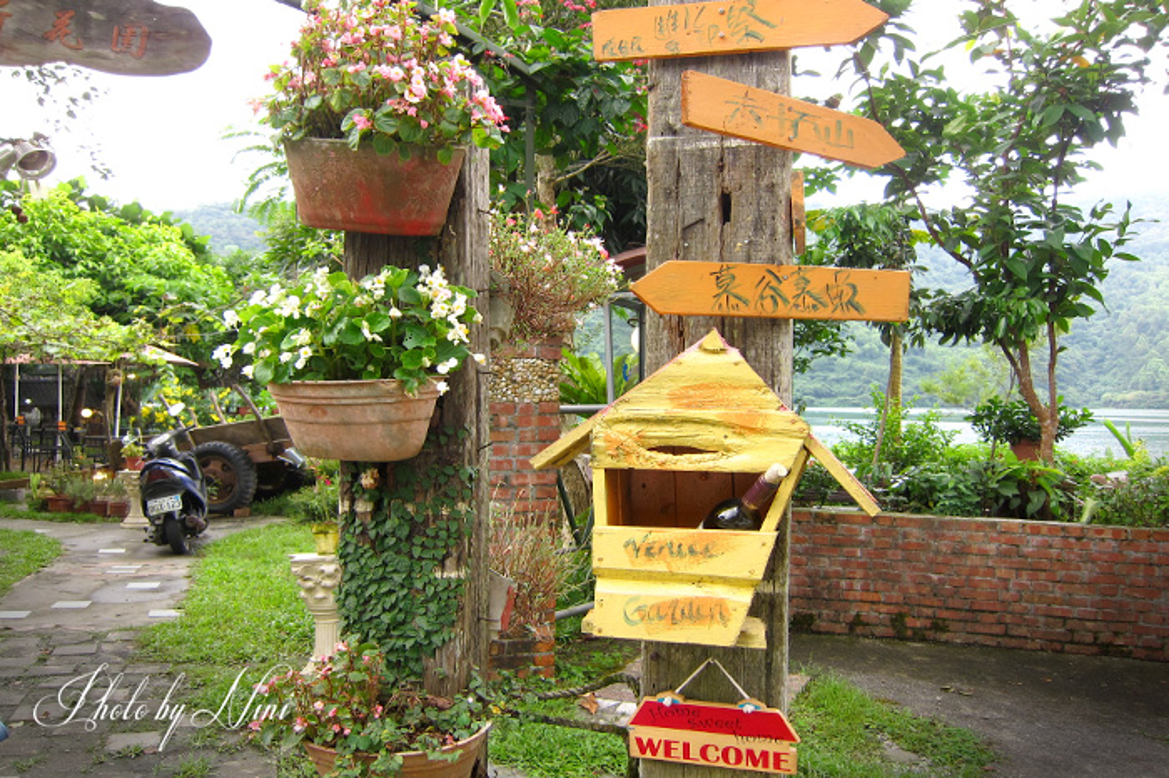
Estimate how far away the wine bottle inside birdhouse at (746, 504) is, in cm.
202.2
